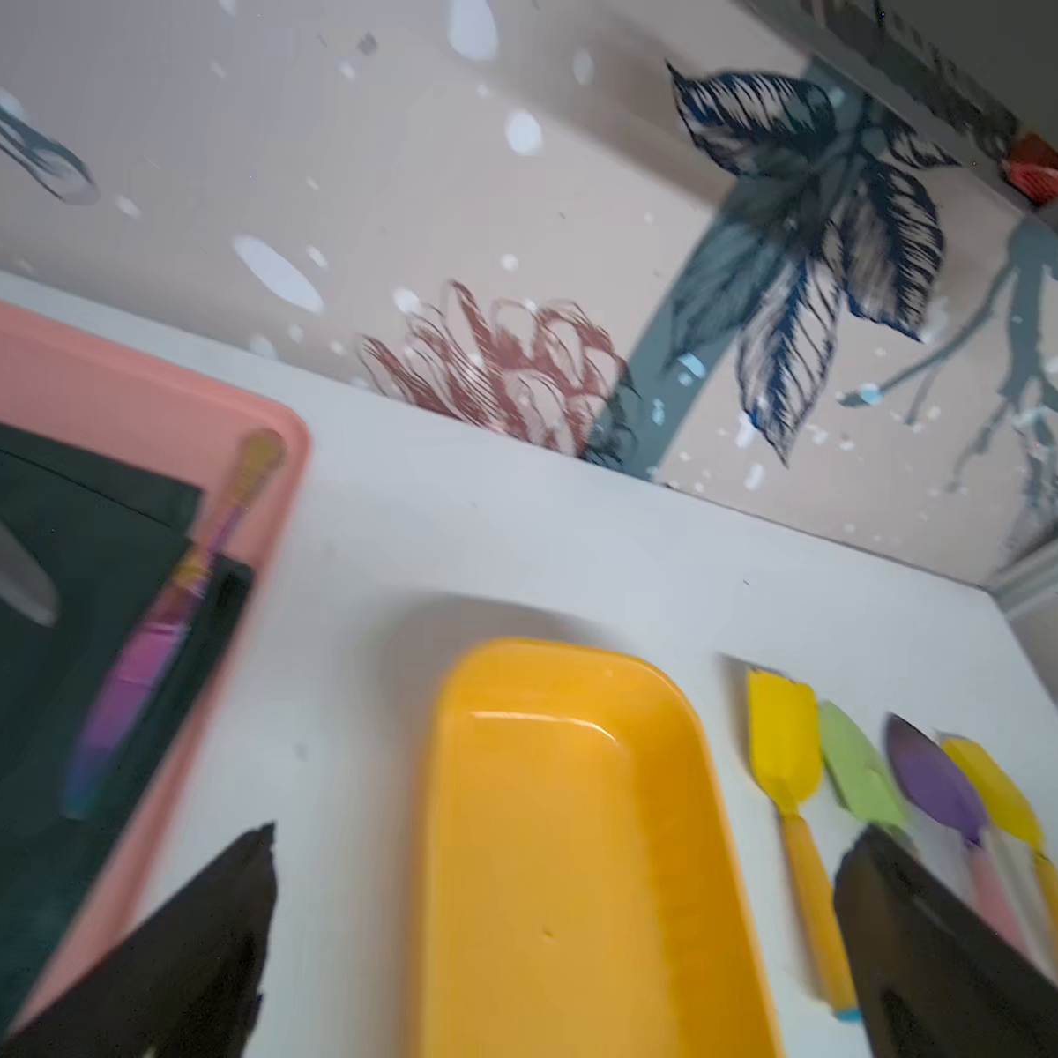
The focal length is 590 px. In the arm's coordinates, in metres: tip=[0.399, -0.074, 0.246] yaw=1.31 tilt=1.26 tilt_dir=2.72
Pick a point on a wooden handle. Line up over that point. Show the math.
Wooden handle: at (812, 883)
Spot straight below the gripper: (315, 1014)
Gap right in the picture ~ 0.282 m
Gap up in the picture ~ 0.069 m
Picture right, in the arm's axes = (cos(yaw), sin(yaw)) = (cos(1.31), sin(1.31)) = (0.258, 0.966)
Picture up, in the arm's axes = (-sin(yaw), cos(yaw)) = (-0.966, 0.258)
Move = gap right * picture right + gap up * picture up = 0.282 * (0.258, 0.966) + 0.069 * (-0.966, 0.258) = (0.006, 0.290) m
Goal = tip + move = (0.399, -0.074) + (0.006, 0.290) = (0.405, 0.216) m
Distance to move = sqrt(0.006**2 + 0.290**2) = 0.290 m
Lined up already (within 0.02 m)? 0.290 >= 0.02, so no
